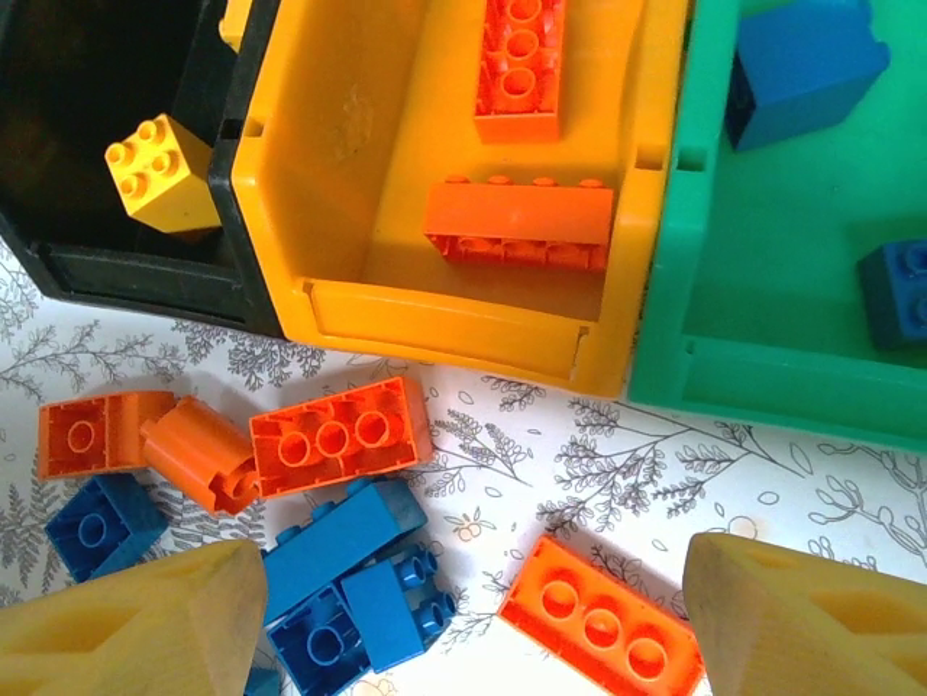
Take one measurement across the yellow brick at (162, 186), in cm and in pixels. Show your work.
Actual size ≈ 4.5 cm
Edges: (153, 119), (169, 232)
Apparent size = √((169 - 153)² + (232 - 119)²) = 114 px
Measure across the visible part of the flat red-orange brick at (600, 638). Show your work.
Actual size ≈ 3.2 cm
Edges: (580, 670), (632, 589)
Apparent size = √((632 - 580)² + (670 - 589)²) = 96 px
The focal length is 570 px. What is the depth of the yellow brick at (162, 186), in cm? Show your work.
Distance from the camera = focal length · actual size / apparent size = 570 · 4.5 / 114 = 22.5 cm
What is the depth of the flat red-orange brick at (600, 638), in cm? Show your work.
Distance from the camera = focal length · actual size / apparent size = 570 · 3.2 / 96 = 19.0 cm
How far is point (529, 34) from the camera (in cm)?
21.2
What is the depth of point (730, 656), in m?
0.08
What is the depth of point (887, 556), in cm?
18.0
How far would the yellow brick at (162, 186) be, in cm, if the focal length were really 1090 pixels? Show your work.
Distance from the camera = focal length · actual size / apparent size = 1090 · 4.5 / 114 = 43.0 cm
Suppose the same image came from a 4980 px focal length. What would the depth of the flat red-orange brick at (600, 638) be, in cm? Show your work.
Distance from the camera = focal length · actual size / apparent size = 4980 · 3.2 / 96 = 166.0 cm
